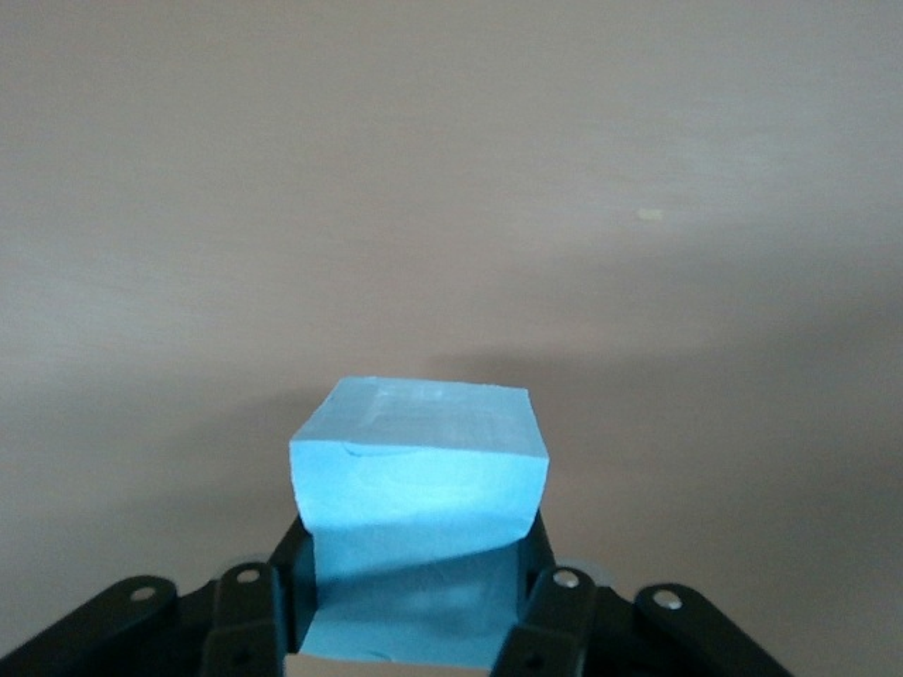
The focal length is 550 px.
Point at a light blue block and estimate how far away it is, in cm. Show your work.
Position in the image: (418, 476)
Opposite edges: (301, 514), (528, 528)
Size in the image = sqrt((528 - 301)**2 + (528 - 514)**2) = 227 px
Actual size ~ 5.4 cm
Distance from the camera = focal length * actual size / size in the image = 550 * 5.4 / 227 = 13.1 cm
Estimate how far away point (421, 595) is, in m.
0.134
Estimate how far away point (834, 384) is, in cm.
24.6
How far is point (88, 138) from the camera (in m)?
0.224
